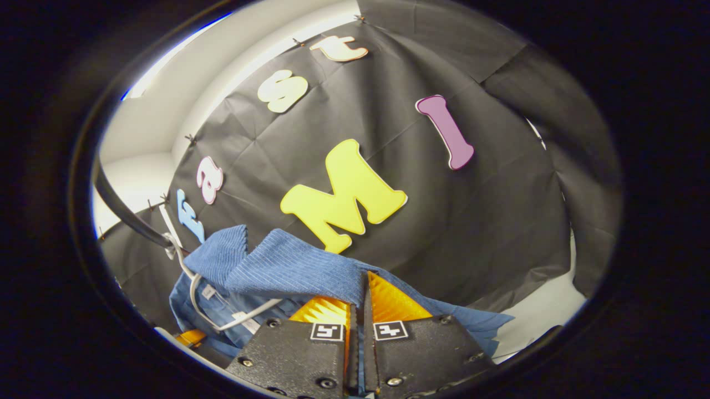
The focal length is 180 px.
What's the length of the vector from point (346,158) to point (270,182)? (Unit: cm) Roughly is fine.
I get 28 cm.

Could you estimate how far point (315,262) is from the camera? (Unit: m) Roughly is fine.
Roughly 0.12 m from the viewpoint.

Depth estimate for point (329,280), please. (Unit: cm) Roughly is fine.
Roughly 11 cm.

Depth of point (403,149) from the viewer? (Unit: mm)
Approximately 502 mm.

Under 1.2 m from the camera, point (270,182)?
Yes.

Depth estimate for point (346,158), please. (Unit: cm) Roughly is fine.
Close to 51 cm.

